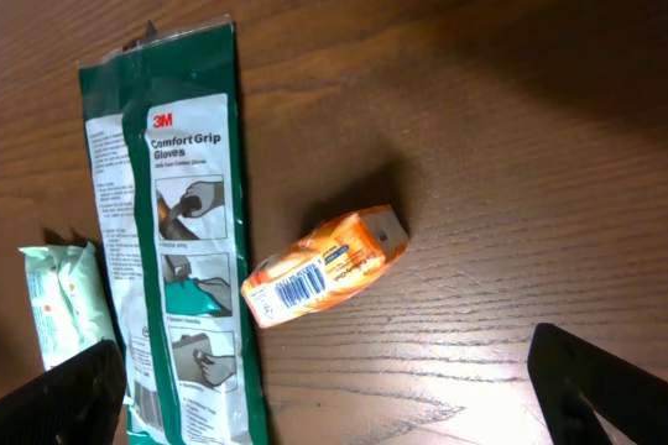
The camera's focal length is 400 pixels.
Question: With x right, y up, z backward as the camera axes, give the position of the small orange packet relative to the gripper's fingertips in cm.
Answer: [0.6, 1.6, -7.8]

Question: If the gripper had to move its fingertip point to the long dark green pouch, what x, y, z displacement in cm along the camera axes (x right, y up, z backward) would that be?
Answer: [-9.9, 11.9, -15.8]

